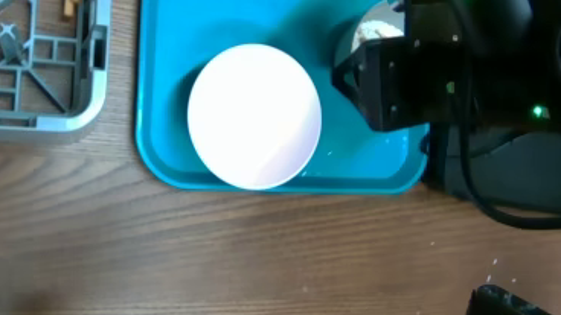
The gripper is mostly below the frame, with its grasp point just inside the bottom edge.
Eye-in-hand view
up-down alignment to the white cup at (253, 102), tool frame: down 0.099 meters
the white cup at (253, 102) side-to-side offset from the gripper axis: right 0.020 meters
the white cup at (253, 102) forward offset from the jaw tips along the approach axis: 0.331 meters
